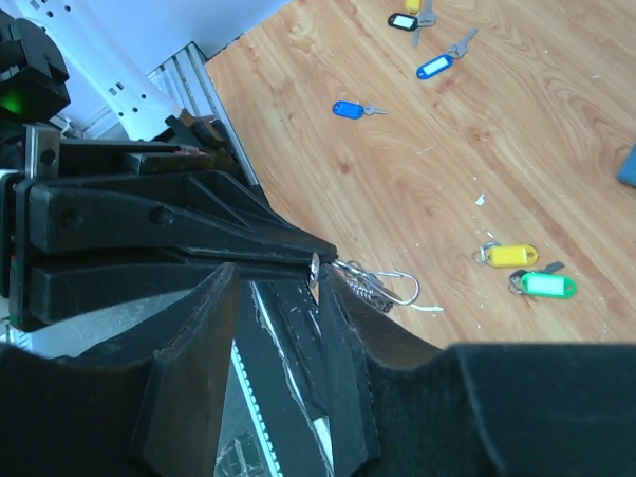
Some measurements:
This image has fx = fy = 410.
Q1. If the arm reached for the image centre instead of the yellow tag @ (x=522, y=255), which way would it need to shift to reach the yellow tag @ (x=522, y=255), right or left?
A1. right

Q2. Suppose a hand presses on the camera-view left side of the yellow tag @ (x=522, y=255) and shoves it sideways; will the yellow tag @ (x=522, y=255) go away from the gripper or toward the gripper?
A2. away from the gripper

